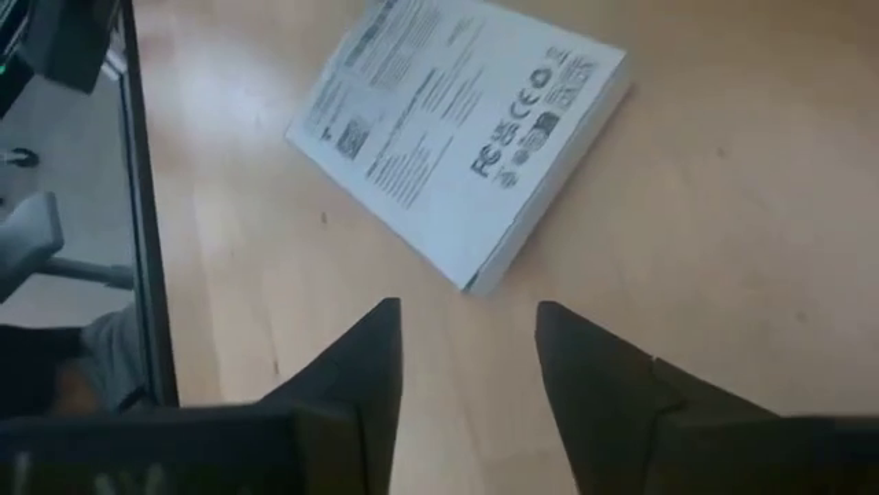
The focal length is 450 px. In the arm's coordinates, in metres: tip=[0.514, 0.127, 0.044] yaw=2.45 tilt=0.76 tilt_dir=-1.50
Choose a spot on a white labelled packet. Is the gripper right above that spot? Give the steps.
White labelled packet: pixel (453, 138)
Going straight down, the gripper lands at: (542, 321)
Error right in the picture ≈ -0.022 m
Error up in the picture ≈ 0.061 m
Picture right, in the arm's axes = (cos(yaw), sin(yaw)) = (cos(2.45), sin(2.45)) = (-0.770, 0.638)
Picture up, in the arm's axes = (-sin(yaw), cos(yaw)) = (-0.638, -0.770)
Move = error right * picture right + error up * picture up = -0.022 * (-0.770, 0.638) + 0.061 * (-0.638, -0.770) = (-0.022, -0.061) m
Goal = tip + move = (0.514, 0.127) + (-0.022, -0.061) = (0.492, 0.066) m
Length of the move = sqrt((-0.022)^2 + (-0.061)^2) = 0.065 m
Lined up (within 0.02 m)? 0.065 >= 0.02, so no
